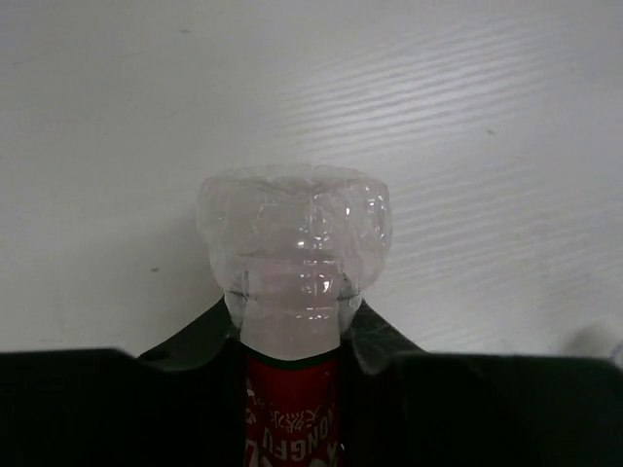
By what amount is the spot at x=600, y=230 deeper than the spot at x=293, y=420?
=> by 73 millimeters
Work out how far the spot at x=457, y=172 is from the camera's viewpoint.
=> Somewhere near 163 millimeters.
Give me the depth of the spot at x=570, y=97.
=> The depth is 159 millimeters.
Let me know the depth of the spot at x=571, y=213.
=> About 166 millimeters.
